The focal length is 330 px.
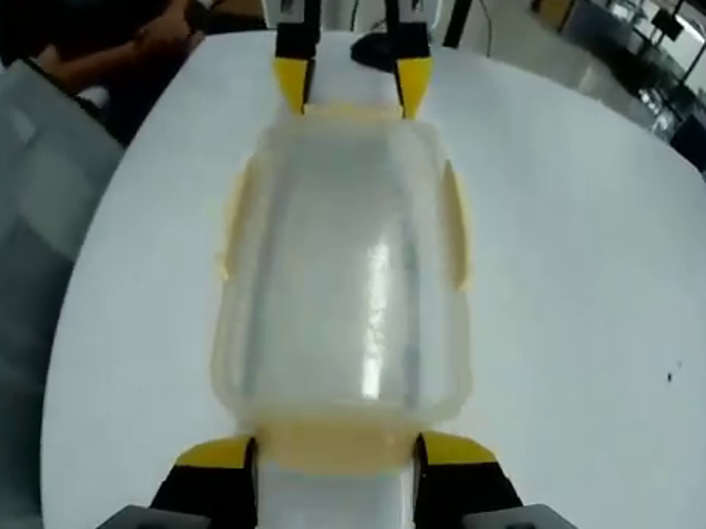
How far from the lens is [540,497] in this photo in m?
0.164

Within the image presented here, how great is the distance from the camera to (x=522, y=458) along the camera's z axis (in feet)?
0.584

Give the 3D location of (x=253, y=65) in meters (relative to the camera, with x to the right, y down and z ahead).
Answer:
(-0.120, -0.252, 0.345)

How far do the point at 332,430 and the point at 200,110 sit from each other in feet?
1.094

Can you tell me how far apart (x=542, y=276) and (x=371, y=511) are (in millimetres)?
221

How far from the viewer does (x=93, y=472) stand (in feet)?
0.454

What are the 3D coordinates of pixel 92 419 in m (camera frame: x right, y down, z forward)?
(-0.181, 0.107, 0.156)

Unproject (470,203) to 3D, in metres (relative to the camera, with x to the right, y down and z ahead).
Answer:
(0.102, -0.053, 0.269)

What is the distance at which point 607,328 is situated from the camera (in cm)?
23.1

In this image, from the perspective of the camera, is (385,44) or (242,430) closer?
(242,430)

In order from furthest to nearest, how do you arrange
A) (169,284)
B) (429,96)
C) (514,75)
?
(514,75)
(429,96)
(169,284)

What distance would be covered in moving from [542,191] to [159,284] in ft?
1.171

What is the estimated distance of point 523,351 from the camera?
21.4 centimetres

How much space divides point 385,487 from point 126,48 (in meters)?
0.822

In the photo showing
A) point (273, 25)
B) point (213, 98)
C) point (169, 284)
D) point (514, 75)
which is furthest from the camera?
point (514, 75)

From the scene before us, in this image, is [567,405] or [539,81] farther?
[539,81]

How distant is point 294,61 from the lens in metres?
0.168

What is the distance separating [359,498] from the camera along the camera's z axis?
16.1 centimetres

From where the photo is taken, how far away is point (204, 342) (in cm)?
19.4

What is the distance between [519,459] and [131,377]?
27.3cm

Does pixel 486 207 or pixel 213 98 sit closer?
pixel 486 207

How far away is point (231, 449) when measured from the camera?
8.6 centimetres

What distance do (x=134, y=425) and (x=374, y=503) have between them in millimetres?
162
